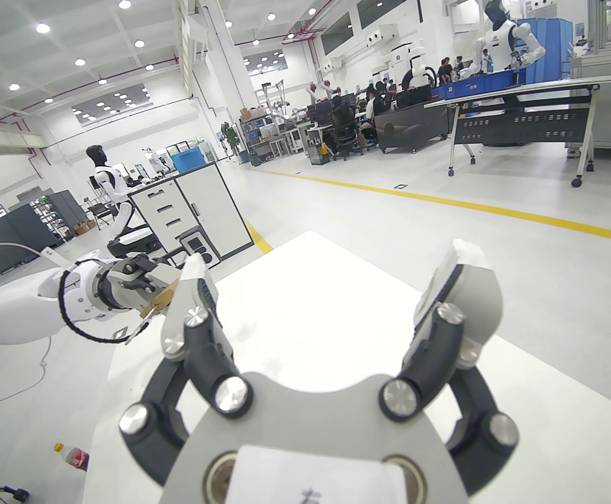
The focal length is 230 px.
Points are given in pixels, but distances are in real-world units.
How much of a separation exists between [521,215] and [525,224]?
0.134 metres

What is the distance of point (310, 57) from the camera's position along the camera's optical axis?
6.253 m

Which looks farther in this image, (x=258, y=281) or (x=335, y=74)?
(x=335, y=74)

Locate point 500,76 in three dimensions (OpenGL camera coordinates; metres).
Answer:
(1.540, 1.411, -1.847)

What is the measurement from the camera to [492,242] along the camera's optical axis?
56.51 inches

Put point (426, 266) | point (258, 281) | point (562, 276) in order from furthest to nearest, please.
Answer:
point (426, 266) > point (562, 276) > point (258, 281)

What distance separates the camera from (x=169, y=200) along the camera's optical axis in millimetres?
2111

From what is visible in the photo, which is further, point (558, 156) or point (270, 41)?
point (270, 41)

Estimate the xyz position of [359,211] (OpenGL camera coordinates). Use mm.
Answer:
(460, 331, -2420)

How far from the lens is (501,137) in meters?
2.014

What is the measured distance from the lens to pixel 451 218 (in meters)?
1.787

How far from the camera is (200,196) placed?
2.257 m

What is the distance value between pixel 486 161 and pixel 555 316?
211.3 cm

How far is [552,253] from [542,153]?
5.575 ft

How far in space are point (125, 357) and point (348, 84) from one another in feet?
24.712

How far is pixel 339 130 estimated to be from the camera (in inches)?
182.00

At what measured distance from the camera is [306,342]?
38.5 cm
